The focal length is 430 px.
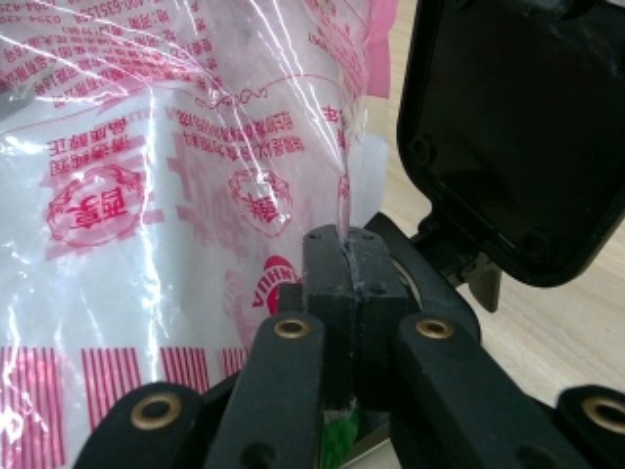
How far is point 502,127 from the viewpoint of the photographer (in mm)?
109

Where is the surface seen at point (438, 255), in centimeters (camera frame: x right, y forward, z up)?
(4.2, 14.2, -0.7)

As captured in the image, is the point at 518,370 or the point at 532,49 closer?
the point at 532,49

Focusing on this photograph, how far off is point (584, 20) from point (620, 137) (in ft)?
0.08

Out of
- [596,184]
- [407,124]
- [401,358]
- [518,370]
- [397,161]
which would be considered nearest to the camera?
[401,358]

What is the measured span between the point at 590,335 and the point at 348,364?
0.16 m

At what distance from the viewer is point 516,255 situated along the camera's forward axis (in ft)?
0.39

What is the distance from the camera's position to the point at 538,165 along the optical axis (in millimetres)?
103

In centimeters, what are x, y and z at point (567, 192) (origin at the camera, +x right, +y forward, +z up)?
(5.8, 9.8, 1.0)

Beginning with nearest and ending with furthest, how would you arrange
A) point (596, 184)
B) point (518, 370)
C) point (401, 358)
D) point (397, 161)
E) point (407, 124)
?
point (401, 358) < point (596, 184) < point (407, 124) < point (518, 370) < point (397, 161)

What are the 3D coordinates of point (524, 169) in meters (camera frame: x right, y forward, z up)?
(0.053, 0.107, 0.016)

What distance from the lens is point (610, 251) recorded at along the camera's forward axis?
0.21 meters

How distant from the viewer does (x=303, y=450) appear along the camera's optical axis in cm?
4.8

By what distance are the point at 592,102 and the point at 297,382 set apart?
0.08 metres

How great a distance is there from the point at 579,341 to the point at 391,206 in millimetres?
119

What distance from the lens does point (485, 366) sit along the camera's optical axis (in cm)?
6.3

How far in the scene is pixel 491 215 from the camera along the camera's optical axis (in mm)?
123

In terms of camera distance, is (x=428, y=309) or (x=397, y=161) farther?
(x=397, y=161)

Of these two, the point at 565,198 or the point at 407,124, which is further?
the point at 407,124

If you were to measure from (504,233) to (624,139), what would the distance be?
0.04 meters

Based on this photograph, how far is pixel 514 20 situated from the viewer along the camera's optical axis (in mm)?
95

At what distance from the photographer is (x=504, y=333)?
20.0 cm

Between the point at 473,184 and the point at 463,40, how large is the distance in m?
0.04
